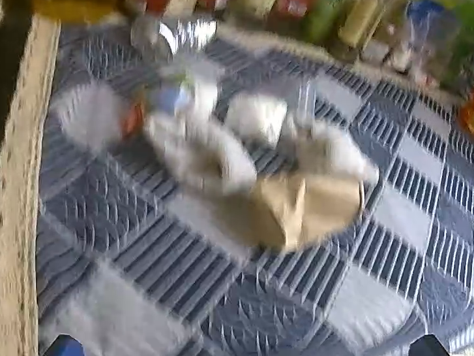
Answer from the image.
### Should a centred tool travel away from or towards the left side of the frame to grab the foil wrapper?
1: away from
2: towards
2

### Counting pixel columns from the left edge, does the foil wrapper come before the middle column?
1: no
2: yes
2

